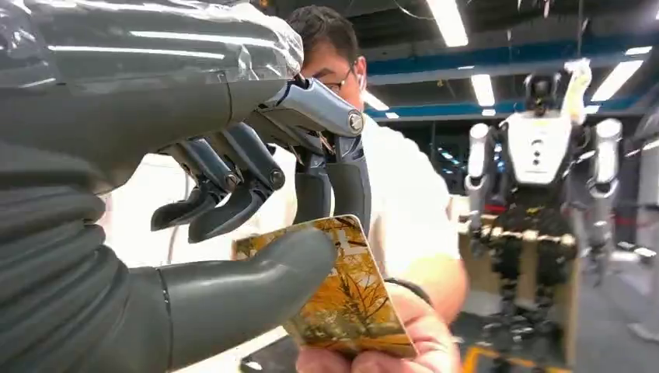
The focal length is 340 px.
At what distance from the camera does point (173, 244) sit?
1.686 feet
